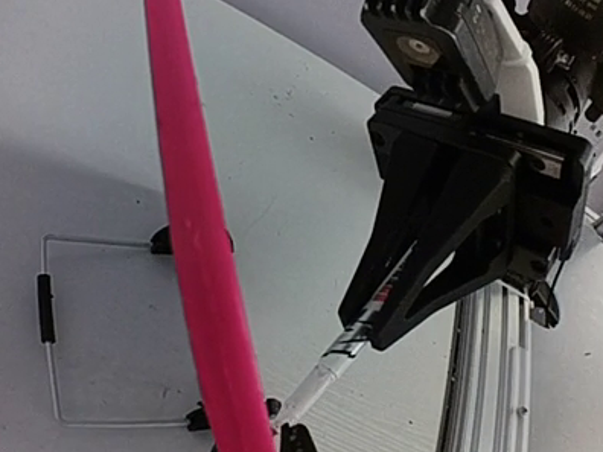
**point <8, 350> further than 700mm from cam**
no

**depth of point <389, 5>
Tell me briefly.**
Around 151mm.

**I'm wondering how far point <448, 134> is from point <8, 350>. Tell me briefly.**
roughly 326mm

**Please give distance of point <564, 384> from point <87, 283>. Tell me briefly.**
I get 554mm.

